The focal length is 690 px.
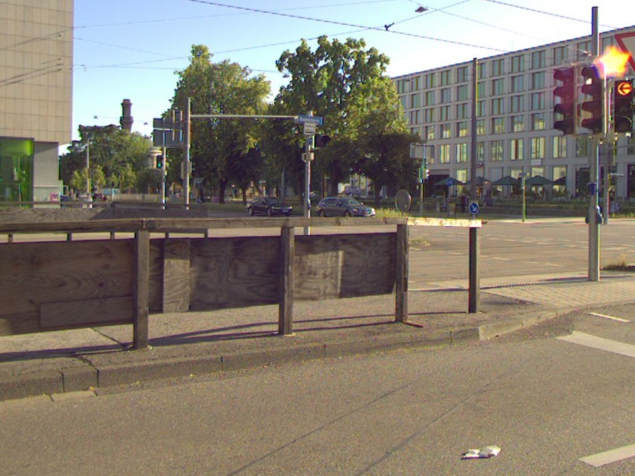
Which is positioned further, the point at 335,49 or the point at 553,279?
the point at 335,49

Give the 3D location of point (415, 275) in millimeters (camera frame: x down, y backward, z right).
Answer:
(588, -11612, 1624)

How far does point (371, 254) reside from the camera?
23.5ft

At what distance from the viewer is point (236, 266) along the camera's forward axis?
6281 millimetres

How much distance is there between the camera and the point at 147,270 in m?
5.83

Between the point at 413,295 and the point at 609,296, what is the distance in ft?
9.11

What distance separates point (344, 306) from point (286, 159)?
64.1 metres

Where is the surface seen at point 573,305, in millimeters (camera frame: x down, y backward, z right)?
(804, -8988, 3223)

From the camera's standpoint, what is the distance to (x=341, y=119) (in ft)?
224

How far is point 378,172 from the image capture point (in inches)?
2408

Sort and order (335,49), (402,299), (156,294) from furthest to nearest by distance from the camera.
1. (335,49)
2. (402,299)
3. (156,294)

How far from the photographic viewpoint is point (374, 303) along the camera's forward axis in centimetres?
823

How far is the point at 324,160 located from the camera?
67.5 metres

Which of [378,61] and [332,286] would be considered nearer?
[332,286]

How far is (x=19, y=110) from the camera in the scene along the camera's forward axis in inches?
1443

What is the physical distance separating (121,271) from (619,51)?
8704 mm

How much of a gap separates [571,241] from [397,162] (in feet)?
129

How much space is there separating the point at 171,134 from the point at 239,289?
29523mm

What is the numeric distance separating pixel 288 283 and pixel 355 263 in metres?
0.78

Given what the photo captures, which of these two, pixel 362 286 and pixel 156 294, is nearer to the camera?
pixel 156 294

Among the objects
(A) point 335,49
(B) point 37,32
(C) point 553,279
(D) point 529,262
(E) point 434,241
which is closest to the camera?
(C) point 553,279

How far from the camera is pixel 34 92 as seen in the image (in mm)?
36985

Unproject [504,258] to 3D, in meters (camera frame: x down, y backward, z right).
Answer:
(0.40, -15.24, 4.04)
